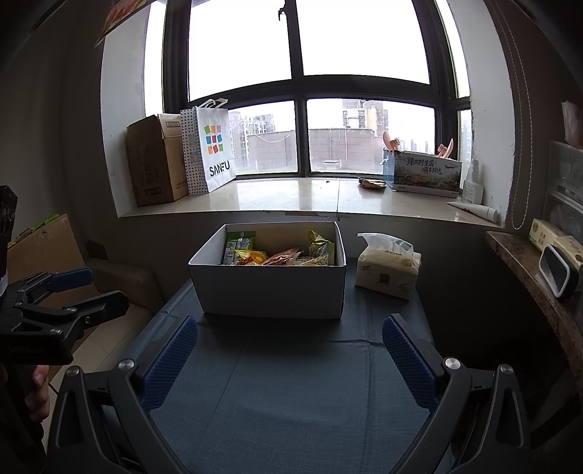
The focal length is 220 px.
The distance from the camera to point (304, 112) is 36.7 inches.
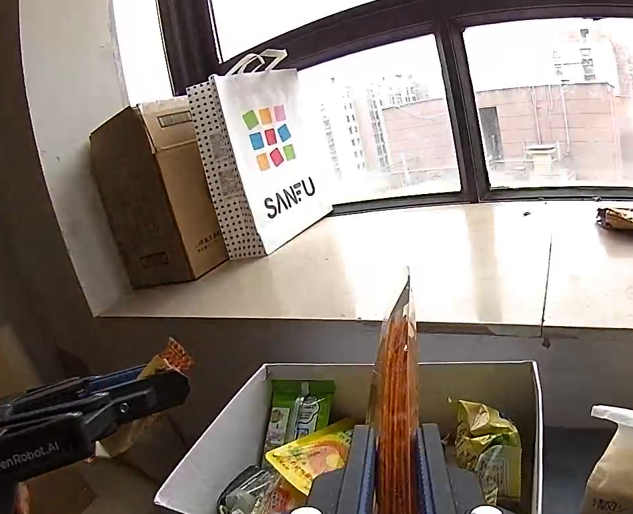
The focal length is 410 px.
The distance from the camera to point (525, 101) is 30.1 inches.
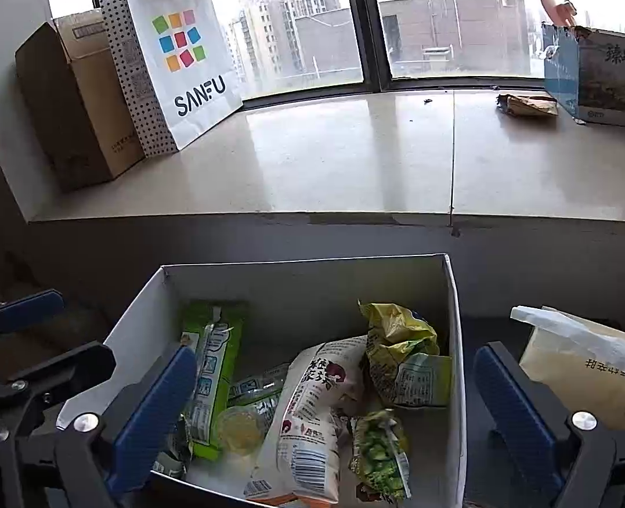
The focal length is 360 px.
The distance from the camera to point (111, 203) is 21.8 inches.
